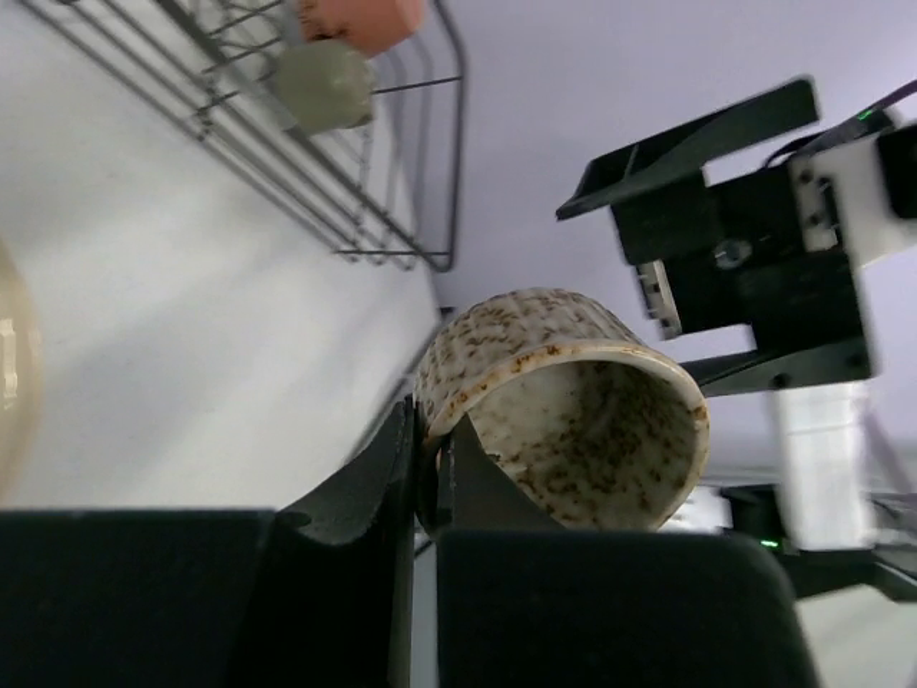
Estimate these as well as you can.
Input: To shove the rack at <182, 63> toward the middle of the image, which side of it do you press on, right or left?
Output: Left
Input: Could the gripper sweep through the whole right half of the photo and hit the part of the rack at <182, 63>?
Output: No
